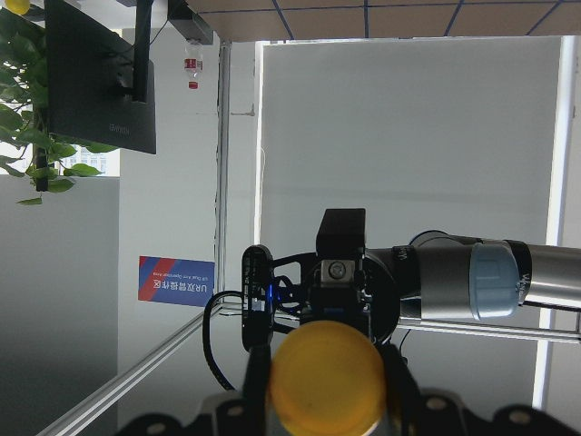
### The surface at <228, 73> nearer to the lens than the surface at <37, 302>? Return a boolean.
true

### Checking: how far is the surface at <204, 173> from my camera right now (feet)? Leave out the unit.
8.3

### Please compute the straight-line distance between the surface at <282, 54> and the surface at <27, 220>. I need it in feet. Leave out the unit.
6.6

### what depth is the surface at <208, 201> at
I need it in feet. Leave out the unit.
8.3

### camera to the surface at <27, 220> distance pls
I need it in feet. Leave out the unit.
9.2

### Could you estimate how far the surface at <282, 54> is from the camera (feet)? Leave out the unit.
8.4

### Please report the distance between the lens and the surface at <160, 251>. I need it in feet. Leave out the unit.
8.6

